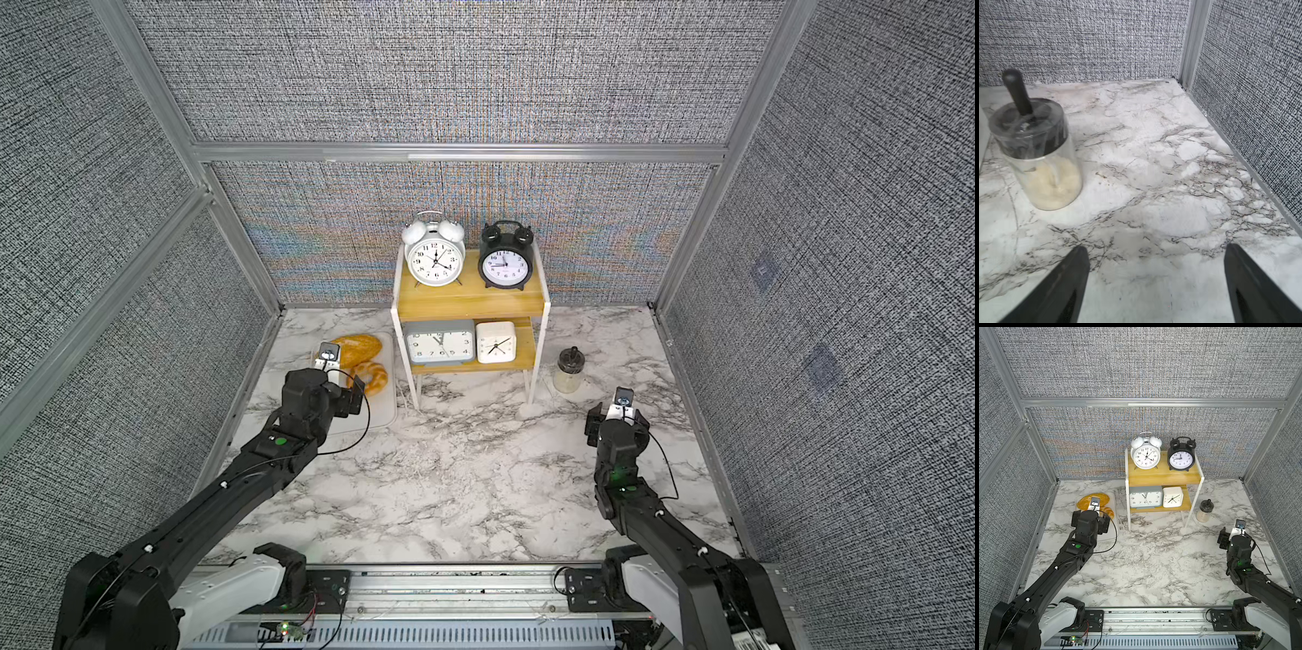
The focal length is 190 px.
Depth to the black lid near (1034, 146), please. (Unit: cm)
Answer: about 16.8 cm
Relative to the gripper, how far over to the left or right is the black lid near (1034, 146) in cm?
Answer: left 11.1 cm
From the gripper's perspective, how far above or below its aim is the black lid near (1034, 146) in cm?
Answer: up 1.6 cm
